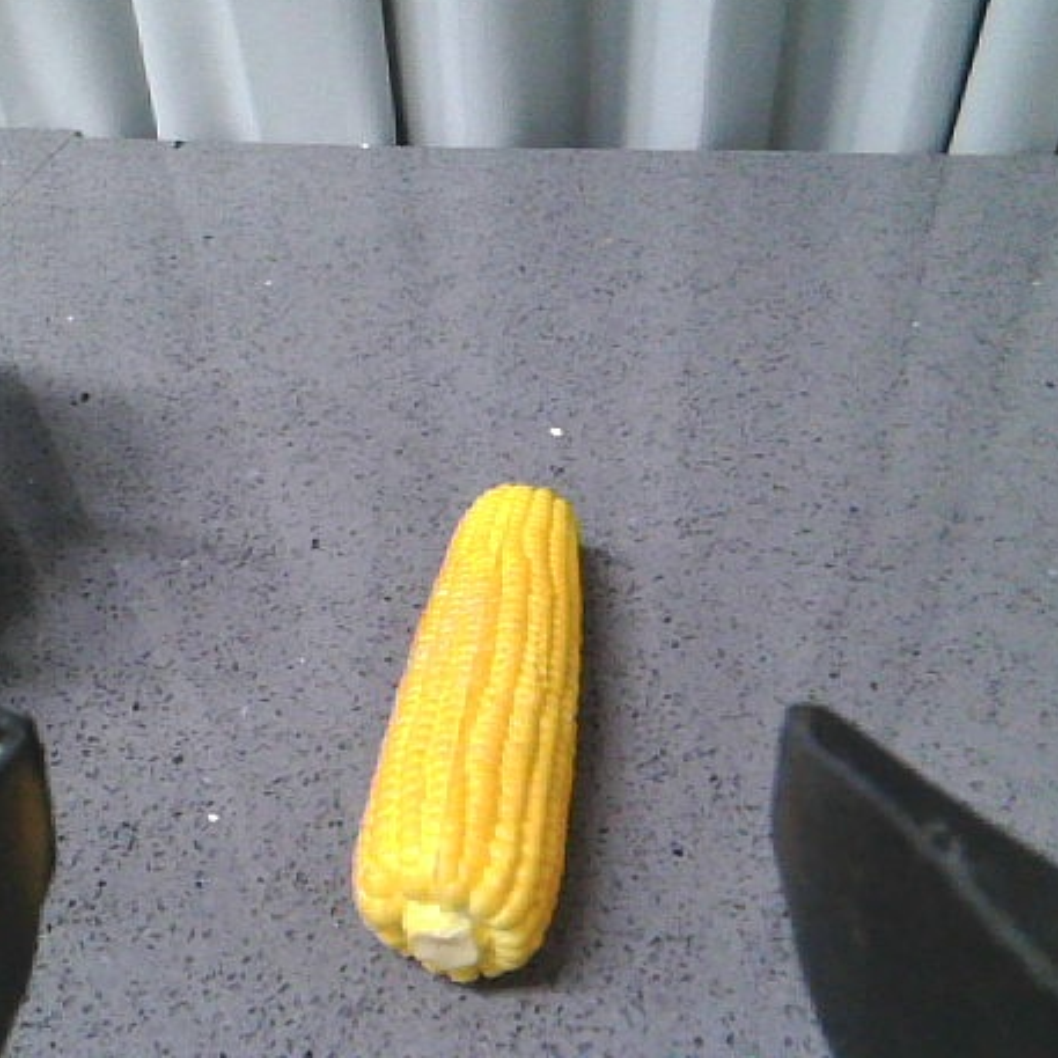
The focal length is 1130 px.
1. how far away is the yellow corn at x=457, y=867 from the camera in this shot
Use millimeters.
The yellow corn at x=457, y=867 sits about 263 mm away.
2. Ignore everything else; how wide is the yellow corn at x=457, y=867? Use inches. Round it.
2 in, roughly.
